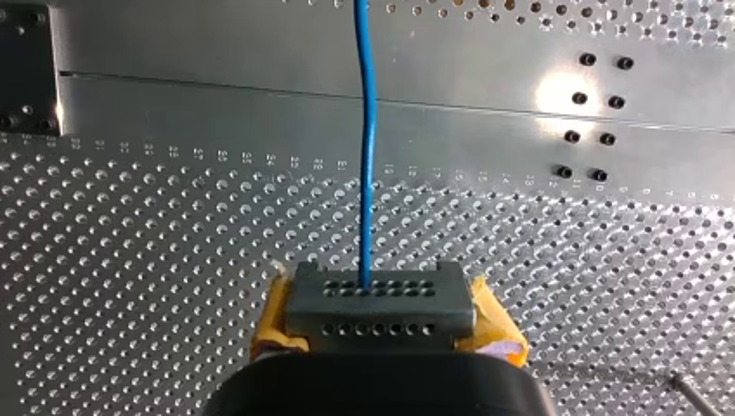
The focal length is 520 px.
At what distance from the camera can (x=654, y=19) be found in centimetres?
40.4

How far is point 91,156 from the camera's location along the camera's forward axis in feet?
1.430

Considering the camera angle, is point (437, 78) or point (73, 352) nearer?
point (437, 78)

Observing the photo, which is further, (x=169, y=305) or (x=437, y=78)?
(x=169, y=305)

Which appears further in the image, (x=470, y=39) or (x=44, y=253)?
(x=44, y=253)

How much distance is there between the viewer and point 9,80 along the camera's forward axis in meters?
0.412

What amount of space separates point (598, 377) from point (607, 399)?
0.089ft

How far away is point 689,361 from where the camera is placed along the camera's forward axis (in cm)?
49.8

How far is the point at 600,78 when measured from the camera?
0.418 m

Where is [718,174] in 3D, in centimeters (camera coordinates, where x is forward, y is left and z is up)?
(44.2, -29.4, 4.1)

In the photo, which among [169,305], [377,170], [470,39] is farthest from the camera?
[169,305]

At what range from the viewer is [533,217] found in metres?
0.454

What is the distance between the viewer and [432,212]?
1.481 feet

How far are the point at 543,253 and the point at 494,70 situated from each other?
0.545ft

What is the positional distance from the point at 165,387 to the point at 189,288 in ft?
0.358

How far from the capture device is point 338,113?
0.425 m

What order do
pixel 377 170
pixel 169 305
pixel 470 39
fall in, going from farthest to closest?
pixel 169 305 > pixel 377 170 > pixel 470 39

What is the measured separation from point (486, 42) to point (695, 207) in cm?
23.2

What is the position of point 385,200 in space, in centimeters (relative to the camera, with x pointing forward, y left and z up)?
(45.0, -1.4, 1.9)

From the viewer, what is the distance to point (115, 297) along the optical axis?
18.69 inches

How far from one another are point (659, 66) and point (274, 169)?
0.320 meters

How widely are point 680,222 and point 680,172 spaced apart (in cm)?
4.6

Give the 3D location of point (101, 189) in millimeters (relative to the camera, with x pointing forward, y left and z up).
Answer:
(444, 227, 28)
